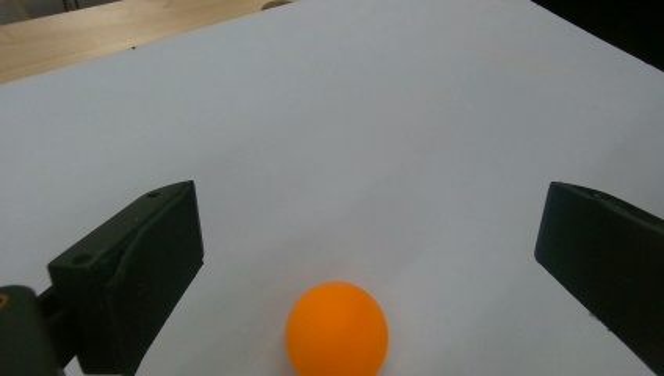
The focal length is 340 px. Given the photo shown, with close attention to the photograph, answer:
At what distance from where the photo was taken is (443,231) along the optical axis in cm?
19.2

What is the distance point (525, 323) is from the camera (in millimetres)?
168

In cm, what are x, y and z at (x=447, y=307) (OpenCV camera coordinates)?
(5.6, 5.9, 16.6)

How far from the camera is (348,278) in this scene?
16.8cm

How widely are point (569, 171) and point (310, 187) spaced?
0.597 feet

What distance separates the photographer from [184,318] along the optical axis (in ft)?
0.481

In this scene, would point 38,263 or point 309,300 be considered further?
point 38,263

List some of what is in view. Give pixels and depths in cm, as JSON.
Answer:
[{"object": "small orange ball", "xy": [337, 328], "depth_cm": 11.9}]

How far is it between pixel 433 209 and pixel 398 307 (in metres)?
0.064

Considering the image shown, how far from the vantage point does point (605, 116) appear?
27.6 centimetres

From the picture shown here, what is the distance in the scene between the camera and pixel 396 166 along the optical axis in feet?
0.704

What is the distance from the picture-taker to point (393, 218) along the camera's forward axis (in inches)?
7.55

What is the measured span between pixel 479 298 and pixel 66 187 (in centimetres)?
22.0

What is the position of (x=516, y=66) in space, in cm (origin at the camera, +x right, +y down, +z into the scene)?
(16.3, -10.8, 29.9)

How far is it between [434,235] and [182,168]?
0.480 feet

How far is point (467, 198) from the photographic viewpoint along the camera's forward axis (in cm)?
20.8

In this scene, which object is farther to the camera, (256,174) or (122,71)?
(122,71)

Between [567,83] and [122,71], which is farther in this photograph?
[567,83]
